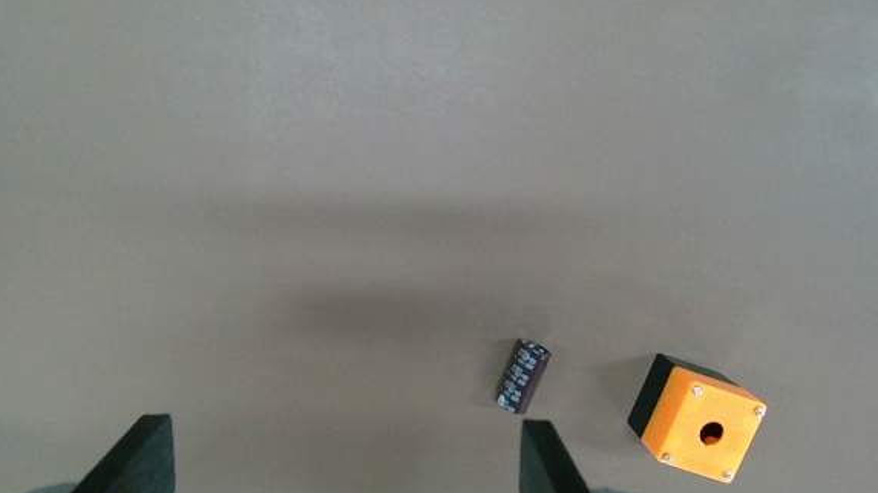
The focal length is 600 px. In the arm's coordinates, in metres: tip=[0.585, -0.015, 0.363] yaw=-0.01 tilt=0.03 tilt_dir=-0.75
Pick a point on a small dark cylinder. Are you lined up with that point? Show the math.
Small dark cylinder: at (524, 375)
Spot straight below the gripper: (366, 230)
Offset right in the picture ≈ 0.137 m
Offset up in the picture ≈ -0.130 m
Picture right, in the arm's axes = (cos(yaw), sin(yaw)) = (cos(-0.01), sin(-0.01)) = (1.000, -0.010)
Picture up, in the arm's axes = (-sin(yaw), cos(yaw)) = (0.010, 1.000)
Move = offset right × picture right + offset up × picture up = 0.137 × (1.000, -0.010) + (-0.130) × (0.010, 1.000) = (0.136, -0.131) m
Goal = tip + move = (0.585, -0.015) + (0.136, -0.131) = (0.721, -0.146) m
Length of the move = √(0.136² + (-0.131)²) = 0.189 m
Lined up (within 0.02 m)? 0.189 ≥ 0.02, so no
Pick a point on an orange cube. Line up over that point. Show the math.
Orange cube: at (697, 418)
Spot straight below the gripper: (366, 230)
Offset right in the picture ≈ 0.276 m
Offset up in the picture ≈ -0.157 m
Picture right, in the arm's axes = (cos(yaw), sin(yaw)) = (cos(-0.01), sin(-0.01)) = (1.000, -0.010)
Picture up, in the arm's axes = (-sin(yaw), cos(yaw)) = (0.010, 1.000)
Move = offset right × picture right + offset up × picture up = 0.276 × (1.000, -0.010) + (-0.157) × (0.010, 1.000) = (0.274, -0.160) m
Goal = tip + move = (0.585, -0.015) + (0.274, -0.160) = (0.859, -0.175) m
Length of the move = √(0.274² + (-0.160)²) = 0.317 m
Lined up already (within 0.02 m)? 0.317 ≥ 0.02, so no
